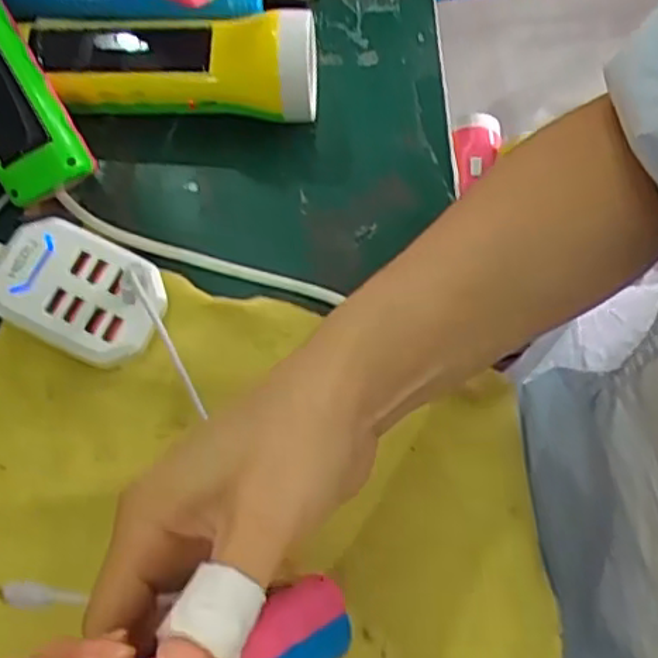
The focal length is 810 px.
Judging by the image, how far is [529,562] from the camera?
0.354 m

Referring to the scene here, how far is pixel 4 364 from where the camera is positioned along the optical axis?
371 millimetres

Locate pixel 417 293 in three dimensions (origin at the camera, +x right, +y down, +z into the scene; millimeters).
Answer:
(33, -13, 298)

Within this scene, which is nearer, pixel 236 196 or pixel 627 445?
pixel 627 445

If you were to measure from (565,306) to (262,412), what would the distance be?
0.529 ft

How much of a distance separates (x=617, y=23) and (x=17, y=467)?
842mm

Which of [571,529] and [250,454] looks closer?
[250,454]

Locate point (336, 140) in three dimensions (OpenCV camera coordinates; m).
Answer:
(0.004, -0.099, 0.427)

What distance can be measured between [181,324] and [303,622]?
16.6 centimetres

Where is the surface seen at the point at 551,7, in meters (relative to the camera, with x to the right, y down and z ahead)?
(0.251, -0.363, 0.919)

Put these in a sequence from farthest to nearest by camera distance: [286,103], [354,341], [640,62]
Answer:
1. [286,103]
2. [640,62]
3. [354,341]

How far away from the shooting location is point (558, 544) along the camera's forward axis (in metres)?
0.434

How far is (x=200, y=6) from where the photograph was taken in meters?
0.388

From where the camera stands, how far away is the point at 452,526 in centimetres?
34.9

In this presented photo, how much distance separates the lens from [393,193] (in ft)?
1.380

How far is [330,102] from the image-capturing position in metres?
0.441

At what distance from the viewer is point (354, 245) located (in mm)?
410

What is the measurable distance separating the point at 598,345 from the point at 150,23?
305 mm

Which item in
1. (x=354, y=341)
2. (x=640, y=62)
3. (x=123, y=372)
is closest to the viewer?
(x=354, y=341)

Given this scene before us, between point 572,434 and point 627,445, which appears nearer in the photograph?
point 627,445

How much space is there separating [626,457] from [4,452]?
0.272 meters

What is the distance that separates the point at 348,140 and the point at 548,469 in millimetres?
212

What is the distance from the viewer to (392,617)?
1.100ft
